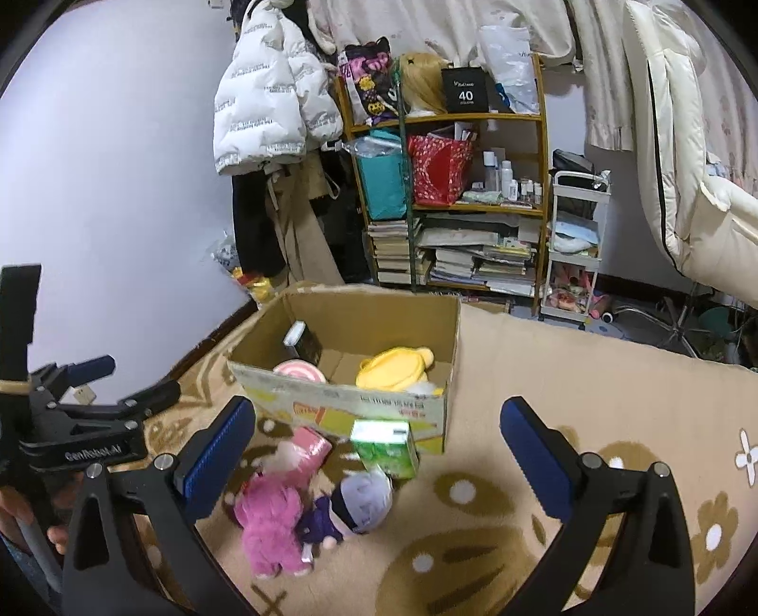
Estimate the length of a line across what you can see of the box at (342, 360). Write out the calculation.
Actual span ≈ 18.7 cm
Opposite edges: (331, 435), (353, 286)
Span in the image = √((353 − 331)² + (435 − 286)²) = 151 px
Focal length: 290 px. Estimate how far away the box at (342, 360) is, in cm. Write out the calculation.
Distance = focal length × actual span / span in the image = 290 × 18.7 / 151 = 35.9 cm
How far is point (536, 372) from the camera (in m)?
0.36
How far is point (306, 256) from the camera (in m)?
1.19
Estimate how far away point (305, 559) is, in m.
0.20
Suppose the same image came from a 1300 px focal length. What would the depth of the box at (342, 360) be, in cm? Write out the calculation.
Distance = focal length × actual span / span in the image = 1300 × 18.7 / 151 = 161.0 cm
